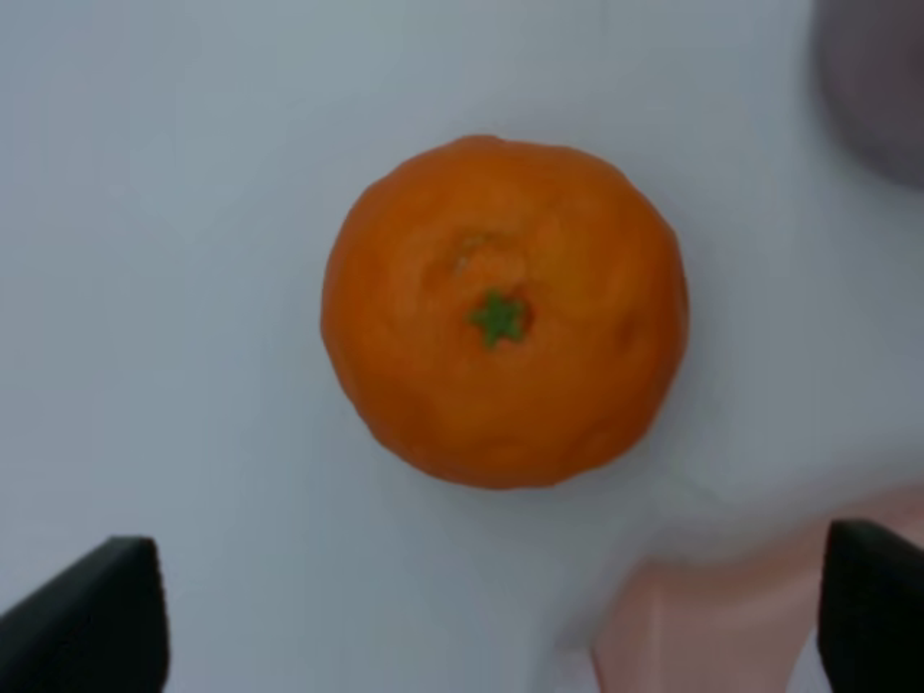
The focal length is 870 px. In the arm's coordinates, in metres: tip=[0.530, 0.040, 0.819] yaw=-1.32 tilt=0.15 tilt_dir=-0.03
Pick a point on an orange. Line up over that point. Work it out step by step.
Orange: pixel (504, 309)
Going straight down, the gripper lands at: (477, 477)
Error right in the image ≈ 0.005 m
Error up in the image ≈ 0.031 m
Image right, in the arm's axes = (cos(yaw), sin(yaw)) = (cos(-1.32), sin(-1.32)) = (0.248, -0.969)
Image up, in the arm's axes = (-sin(yaw), cos(yaw)) = (0.969, 0.248)
Move = error right × image right + error up × image up = 0.005 × (0.248, -0.969) + 0.031 × (0.969, 0.248) = (0.031, 0.003) m
Goal = tip + move = (0.530, 0.040) + (0.031, 0.003) = (0.561, 0.043) m
Distance to move = √(0.031² + 0.003²) = 0.031 m
Already lined up (within 0.02 m)? 0.031 ≥ 0.02, so no
